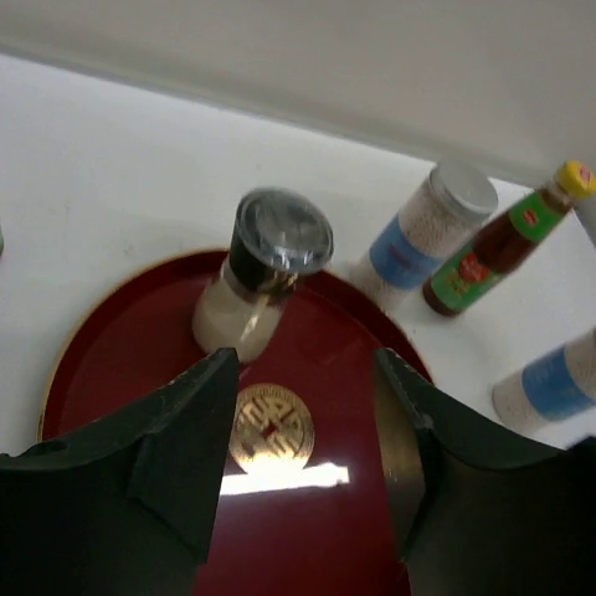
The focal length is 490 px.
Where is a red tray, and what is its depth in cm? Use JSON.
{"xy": [316, 540], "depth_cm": 33.1}
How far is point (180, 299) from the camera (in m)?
0.383
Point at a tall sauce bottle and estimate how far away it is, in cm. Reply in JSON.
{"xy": [503, 245], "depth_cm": 43.0}
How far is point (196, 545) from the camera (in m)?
0.103
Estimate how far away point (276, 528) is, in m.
0.324
